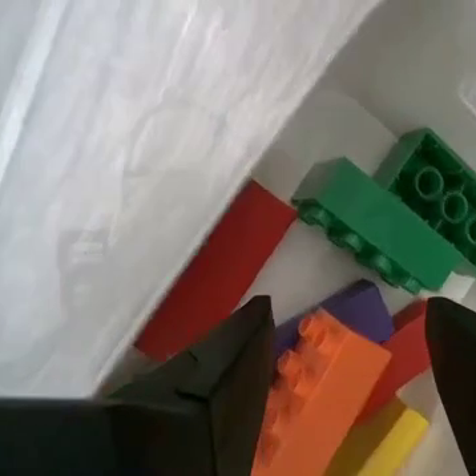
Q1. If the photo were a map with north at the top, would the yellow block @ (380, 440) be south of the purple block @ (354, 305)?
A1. Yes.

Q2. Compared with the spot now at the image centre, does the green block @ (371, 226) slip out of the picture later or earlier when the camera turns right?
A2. Later.

